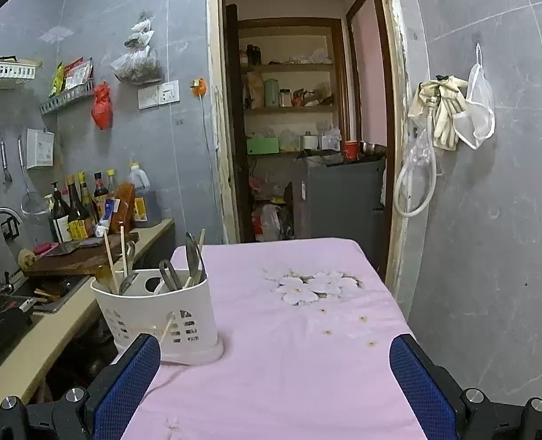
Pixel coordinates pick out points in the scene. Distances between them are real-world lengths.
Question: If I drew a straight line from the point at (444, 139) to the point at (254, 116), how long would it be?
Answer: roughly 175.3 centimetres

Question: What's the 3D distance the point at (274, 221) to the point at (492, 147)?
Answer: roughly 155.6 centimetres

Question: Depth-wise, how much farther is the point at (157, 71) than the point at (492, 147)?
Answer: roughly 26.2 centimetres

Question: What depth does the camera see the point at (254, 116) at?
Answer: roughly 223.8 centimetres

